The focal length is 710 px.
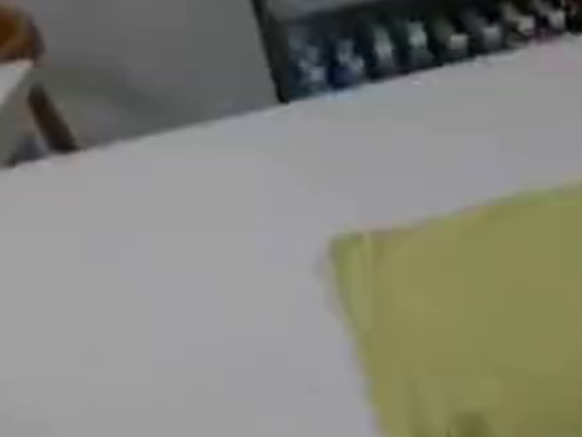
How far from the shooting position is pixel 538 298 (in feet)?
1.208

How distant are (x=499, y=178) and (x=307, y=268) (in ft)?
0.503

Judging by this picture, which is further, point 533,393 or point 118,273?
point 118,273

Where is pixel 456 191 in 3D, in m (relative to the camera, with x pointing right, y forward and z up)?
(0.116, 0.488, 0.019)

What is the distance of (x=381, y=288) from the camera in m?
0.412

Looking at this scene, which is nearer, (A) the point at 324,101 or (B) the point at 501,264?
(B) the point at 501,264

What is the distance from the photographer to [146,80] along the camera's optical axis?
1.998 metres

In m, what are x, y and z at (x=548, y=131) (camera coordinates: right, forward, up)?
(0.199, 0.531, 0.068)

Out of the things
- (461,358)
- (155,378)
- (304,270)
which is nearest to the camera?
(461,358)

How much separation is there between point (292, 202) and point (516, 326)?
0.224 metres

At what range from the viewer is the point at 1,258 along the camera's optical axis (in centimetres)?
56.3

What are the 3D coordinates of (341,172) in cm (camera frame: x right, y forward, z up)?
(4.1, 55.5, 3.5)

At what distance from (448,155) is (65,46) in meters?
1.610

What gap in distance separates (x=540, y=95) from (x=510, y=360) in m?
0.332

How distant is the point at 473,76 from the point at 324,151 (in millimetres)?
174

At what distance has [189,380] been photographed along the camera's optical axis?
388mm

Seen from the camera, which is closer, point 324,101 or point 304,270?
point 304,270

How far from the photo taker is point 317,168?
571mm

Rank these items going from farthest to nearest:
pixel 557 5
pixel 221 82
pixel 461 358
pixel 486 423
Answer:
1. pixel 221 82
2. pixel 557 5
3. pixel 461 358
4. pixel 486 423

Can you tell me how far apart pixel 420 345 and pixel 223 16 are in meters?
1.666

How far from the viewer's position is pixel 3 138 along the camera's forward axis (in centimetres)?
92.4

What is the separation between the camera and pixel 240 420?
13.76 inches

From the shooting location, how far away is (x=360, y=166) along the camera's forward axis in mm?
554
